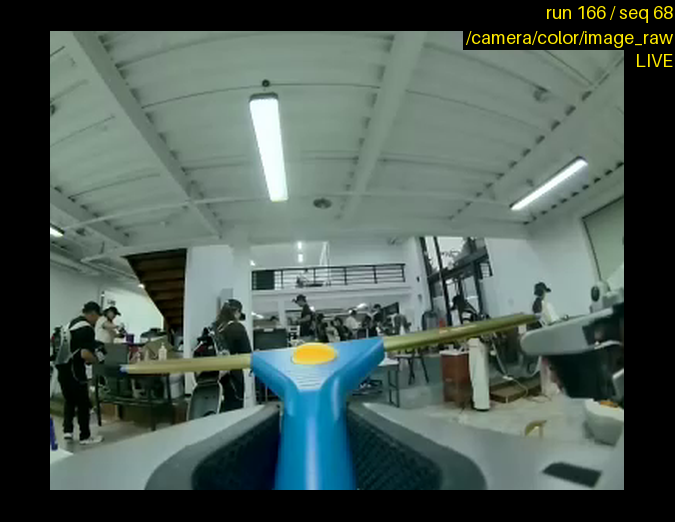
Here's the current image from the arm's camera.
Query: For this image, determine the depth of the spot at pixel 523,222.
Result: 4.04 m
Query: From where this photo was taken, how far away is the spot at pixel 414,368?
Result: 3.60 m
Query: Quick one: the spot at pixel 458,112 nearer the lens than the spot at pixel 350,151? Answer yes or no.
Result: yes
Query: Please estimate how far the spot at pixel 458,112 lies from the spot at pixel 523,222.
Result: 3.47 m
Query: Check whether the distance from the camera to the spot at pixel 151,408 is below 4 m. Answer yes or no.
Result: yes
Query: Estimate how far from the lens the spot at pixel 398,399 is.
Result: 2.48 m
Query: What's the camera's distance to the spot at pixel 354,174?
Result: 2.52 m
